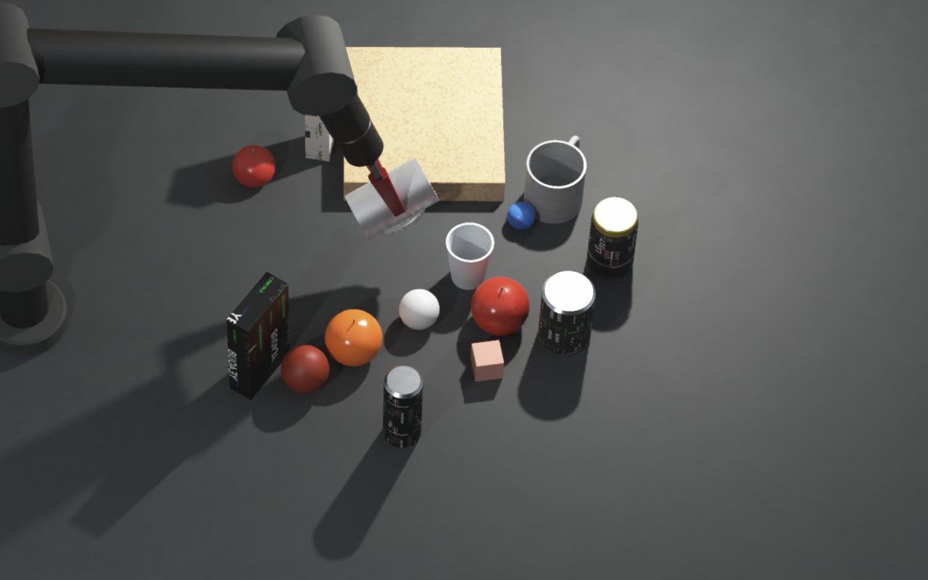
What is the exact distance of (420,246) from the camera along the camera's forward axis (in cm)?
468.6

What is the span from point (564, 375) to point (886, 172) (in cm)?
60.1

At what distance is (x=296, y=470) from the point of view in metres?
4.47

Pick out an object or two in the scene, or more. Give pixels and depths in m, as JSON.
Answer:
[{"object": "block", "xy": [487, 360], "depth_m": 4.534}]

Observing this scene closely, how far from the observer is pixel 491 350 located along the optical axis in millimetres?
4544

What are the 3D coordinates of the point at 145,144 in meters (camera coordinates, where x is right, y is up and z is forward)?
(-0.465, 0.212, 4.773)

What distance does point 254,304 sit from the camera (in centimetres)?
441.2

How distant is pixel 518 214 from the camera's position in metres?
4.68

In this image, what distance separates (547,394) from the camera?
4.55 m

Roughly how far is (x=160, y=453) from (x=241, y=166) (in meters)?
0.47

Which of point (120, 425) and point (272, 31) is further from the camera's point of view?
point (272, 31)

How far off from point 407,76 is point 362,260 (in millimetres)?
308

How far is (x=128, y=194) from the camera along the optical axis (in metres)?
4.72

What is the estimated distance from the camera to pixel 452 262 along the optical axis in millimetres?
4597

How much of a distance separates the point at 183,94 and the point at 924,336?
3.737ft

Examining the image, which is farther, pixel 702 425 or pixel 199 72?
pixel 702 425

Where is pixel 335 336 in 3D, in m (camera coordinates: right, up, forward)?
(-0.178, -0.065, 4.520)

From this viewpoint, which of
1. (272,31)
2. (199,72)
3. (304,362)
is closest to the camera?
(199,72)
